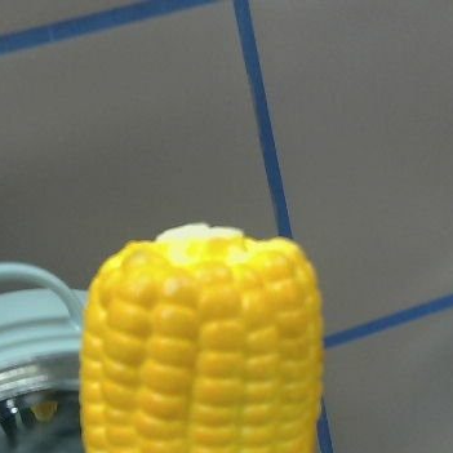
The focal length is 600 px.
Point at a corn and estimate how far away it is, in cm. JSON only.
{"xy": [201, 355], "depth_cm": 10.1}
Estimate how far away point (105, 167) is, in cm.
36.1
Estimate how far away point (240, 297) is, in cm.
10.1
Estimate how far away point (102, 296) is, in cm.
10.7
